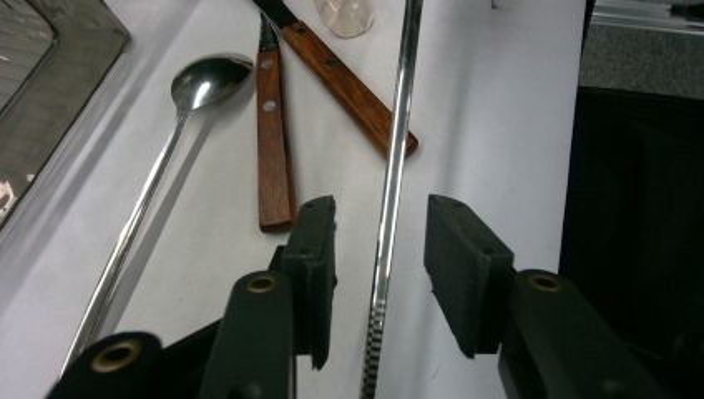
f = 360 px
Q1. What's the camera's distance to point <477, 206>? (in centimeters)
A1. Its depth is about 15.3 centimeters.

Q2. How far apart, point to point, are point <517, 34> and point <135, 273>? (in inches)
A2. I get 8.6 inches.

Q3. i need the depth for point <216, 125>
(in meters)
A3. Maybe 0.184 meters.

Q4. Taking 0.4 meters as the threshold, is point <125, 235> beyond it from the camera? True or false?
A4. false

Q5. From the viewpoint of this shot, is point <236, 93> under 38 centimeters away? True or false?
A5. true

